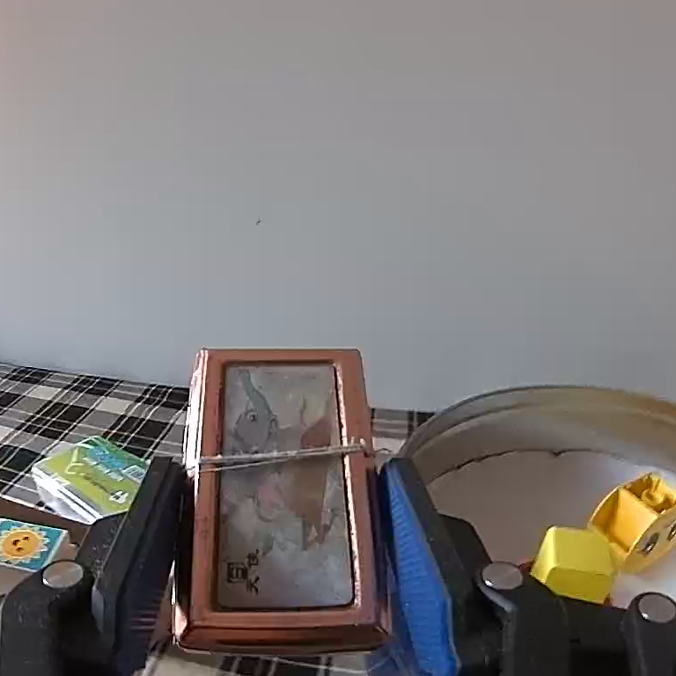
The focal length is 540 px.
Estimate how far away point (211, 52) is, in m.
0.359
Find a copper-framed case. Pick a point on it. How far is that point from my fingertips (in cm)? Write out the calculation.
Where the fingertips would meet: at (281, 481), depth ~ 12.9 cm
Copper-framed case: at (216, 617), depth ~ 9.2 cm
Ahead = object depth - fingertip depth = 9.2 - 12.9 = -3.7 cm
Right of the fingertips ~ -1.3 cm
Down from the fingertips ~ 1.7 cm
Distance = sqrt(ahead**2 + right**2 + down**2) = sqrt((-3.7)**2 + (-1.3)**2 + 1.7**2) = 4.3 cm
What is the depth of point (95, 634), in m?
0.067
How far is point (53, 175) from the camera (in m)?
0.415
